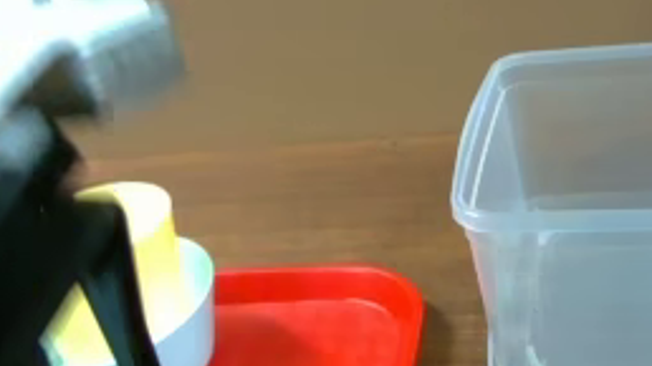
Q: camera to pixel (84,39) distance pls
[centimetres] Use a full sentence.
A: Pixel (84,39) has a depth from the camera of 22.8 centimetres.
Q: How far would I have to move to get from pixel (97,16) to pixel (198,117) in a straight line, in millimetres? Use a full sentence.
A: The direct distance between pixel (97,16) and pixel (198,117) works out to 442 millimetres.
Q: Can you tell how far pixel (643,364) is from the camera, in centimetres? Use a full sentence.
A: In this image, the depth of pixel (643,364) is roughly 32.4 centimetres.
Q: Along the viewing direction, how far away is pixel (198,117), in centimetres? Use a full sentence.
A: From the lens, pixel (198,117) is about 67.3 centimetres away.
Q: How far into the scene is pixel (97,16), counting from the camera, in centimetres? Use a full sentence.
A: The distance from the camera to pixel (97,16) is 23.3 centimetres.
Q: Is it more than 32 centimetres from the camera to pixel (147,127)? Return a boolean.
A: True
